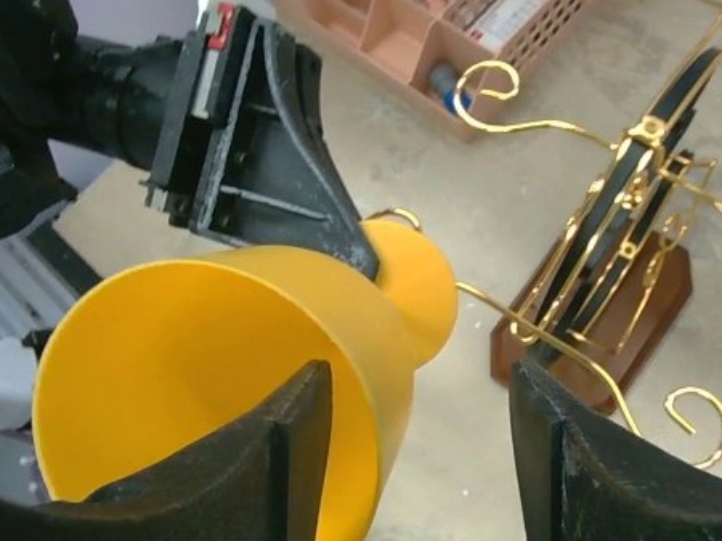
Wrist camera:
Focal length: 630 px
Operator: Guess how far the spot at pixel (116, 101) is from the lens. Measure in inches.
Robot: About 12.2 inches.
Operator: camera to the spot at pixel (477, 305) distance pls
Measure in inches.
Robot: About 25.2 inches.
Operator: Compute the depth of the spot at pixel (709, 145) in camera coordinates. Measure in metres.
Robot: About 0.644 metres.
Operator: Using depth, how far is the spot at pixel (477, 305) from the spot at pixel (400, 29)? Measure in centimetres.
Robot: About 34.3 centimetres.
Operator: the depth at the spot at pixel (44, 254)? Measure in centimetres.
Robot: About 79.4 centimetres.
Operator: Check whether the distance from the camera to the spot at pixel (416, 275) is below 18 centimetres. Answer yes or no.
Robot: No.
